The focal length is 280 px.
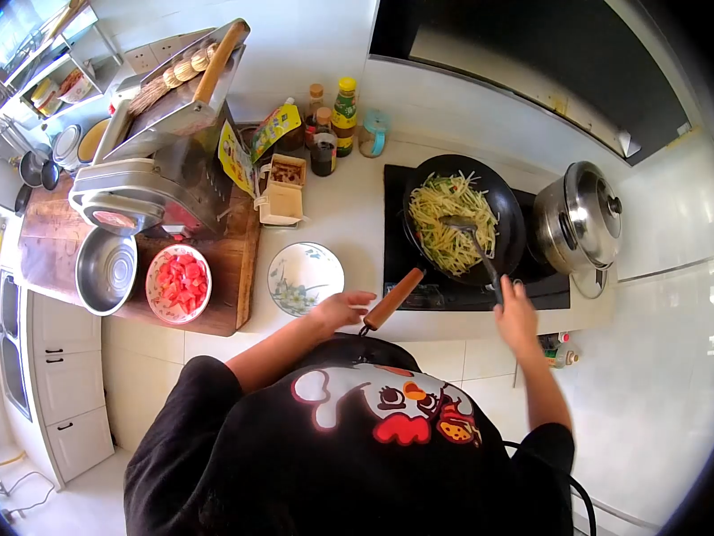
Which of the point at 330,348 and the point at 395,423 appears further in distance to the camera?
the point at 330,348

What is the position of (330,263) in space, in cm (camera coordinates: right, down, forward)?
(-6.4, -1.2, 67.0)

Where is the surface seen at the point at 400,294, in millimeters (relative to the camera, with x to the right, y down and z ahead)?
(81, 49, 505)

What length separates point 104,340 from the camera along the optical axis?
3.387ft

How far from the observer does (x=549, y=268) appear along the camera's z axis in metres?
0.78

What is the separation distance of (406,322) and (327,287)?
0.86 metres

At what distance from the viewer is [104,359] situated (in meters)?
1.02

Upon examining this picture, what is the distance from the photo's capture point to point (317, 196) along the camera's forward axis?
2.305 ft

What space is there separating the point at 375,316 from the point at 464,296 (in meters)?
0.36

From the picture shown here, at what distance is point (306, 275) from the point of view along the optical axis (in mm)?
672

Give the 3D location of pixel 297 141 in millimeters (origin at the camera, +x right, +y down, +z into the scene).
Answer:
(-155, -338, 662)

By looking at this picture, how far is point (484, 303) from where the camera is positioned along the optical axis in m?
0.75

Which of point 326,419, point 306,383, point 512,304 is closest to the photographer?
point 326,419

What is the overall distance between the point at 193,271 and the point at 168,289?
0.08 m

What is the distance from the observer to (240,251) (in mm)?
624

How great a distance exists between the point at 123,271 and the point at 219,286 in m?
0.31

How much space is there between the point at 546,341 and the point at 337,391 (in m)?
1.70

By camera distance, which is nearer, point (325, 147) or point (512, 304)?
point (512, 304)

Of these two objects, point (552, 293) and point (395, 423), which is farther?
point (552, 293)

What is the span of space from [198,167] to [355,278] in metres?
0.44

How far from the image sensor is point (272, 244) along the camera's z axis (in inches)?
26.58

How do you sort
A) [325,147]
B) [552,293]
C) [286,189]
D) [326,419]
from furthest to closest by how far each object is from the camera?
[552,293], [286,189], [325,147], [326,419]

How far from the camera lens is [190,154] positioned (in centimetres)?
44.3
